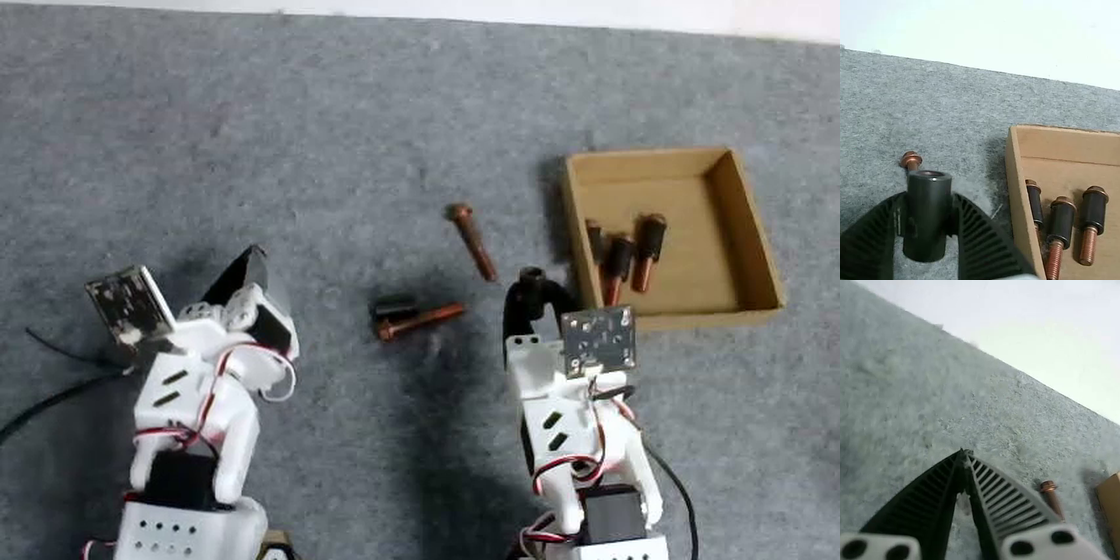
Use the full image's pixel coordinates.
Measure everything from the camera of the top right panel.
Measured along its longest side, the black sleeve @ (928, 189) is about 0.04 m.
